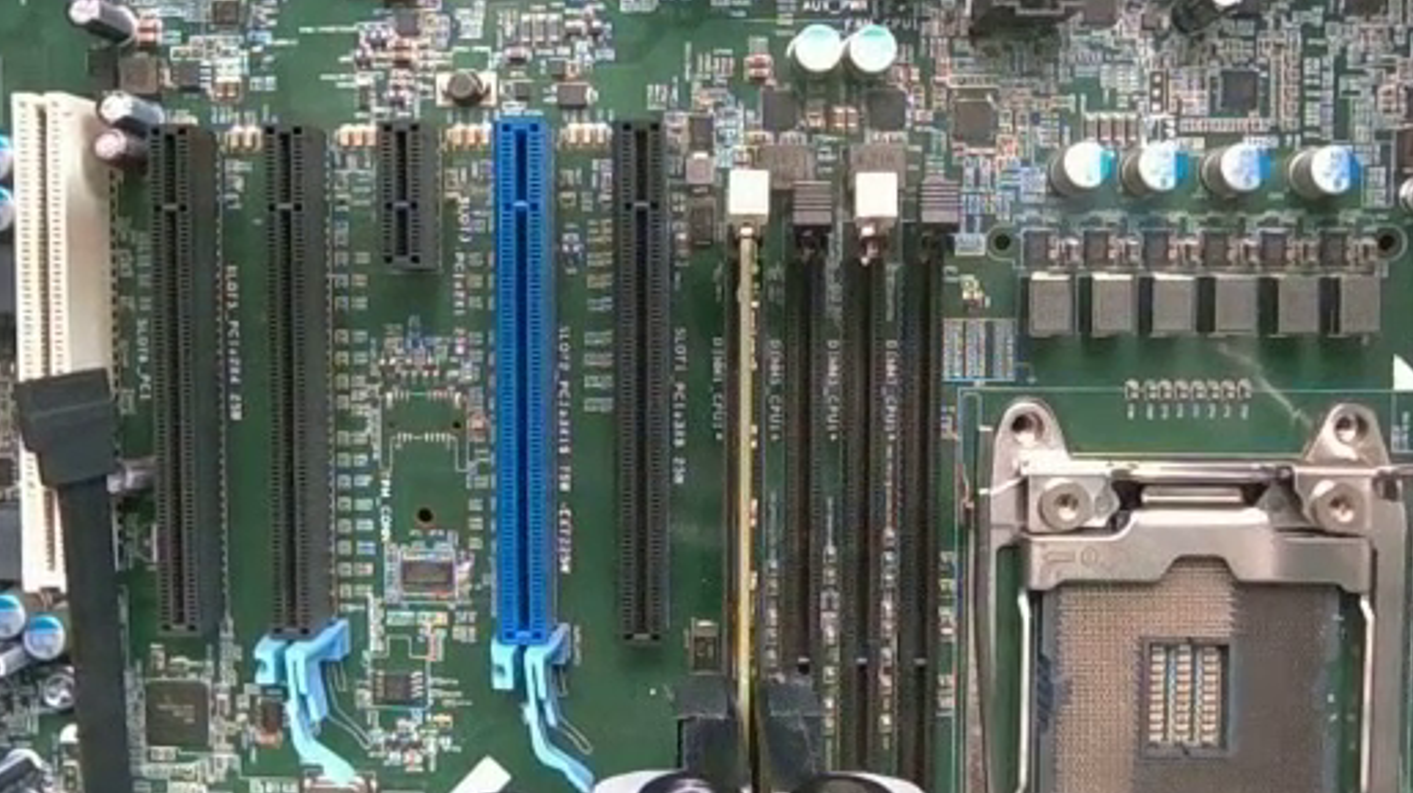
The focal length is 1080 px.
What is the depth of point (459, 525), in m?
0.195
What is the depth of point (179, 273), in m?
0.189
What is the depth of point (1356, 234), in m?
0.186
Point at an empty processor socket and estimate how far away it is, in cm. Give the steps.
Position in the image: (1186, 681)
Endpoints: (982, 636), (1410, 648)
Size in the image = sqrt((1410 - 982)^2 + (648 - 636)^2) = 428 px
True size ≈ 7.5 cm
Distance from the camera = focal length * true size / size in the image = 1080 * 7.5 / 428 = 18.9 cm
